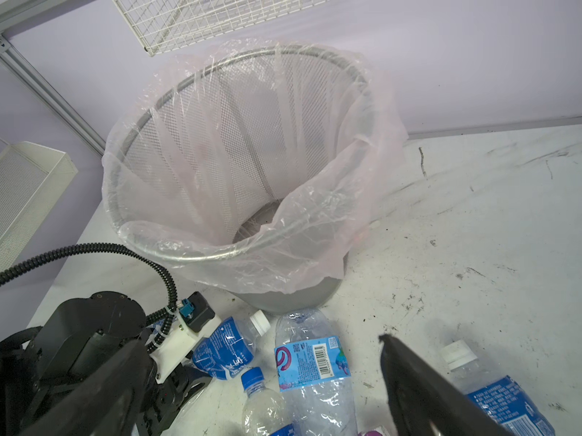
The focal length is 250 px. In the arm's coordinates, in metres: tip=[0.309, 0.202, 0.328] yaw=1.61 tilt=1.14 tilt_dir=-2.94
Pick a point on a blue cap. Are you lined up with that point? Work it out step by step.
Blue cap: at (253, 376)
Where the gripper would land if it went straight down: (331, 389)
Gap right in the image ≈ -0.102 m
Gap up in the image ≈ 0.017 m
Image right, in the arm's axes = (cos(yaw), sin(yaw)) = (cos(1.61), sin(1.61)) = (-0.039, 0.999)
Image up, in the arm's axes = (-sin(yaw), cos(yaw)) = (-0.999, -0.039)
Move = gap right · image right + gap up · image up = -0.102 · (-0.039, 0.999) + 0.017 · (-0.999, -0.039) = (-0.013, -0.103) m
New position = tip + move = (0.309, 0.202) + (-0.013, -0.103) = (0.296, 0.099) m
Length of the move = √((-0.013)² + (-0.103)²) = 0.104 m
Lined up (within 0.02 m)? 0.104 ≥ 0.02, so no
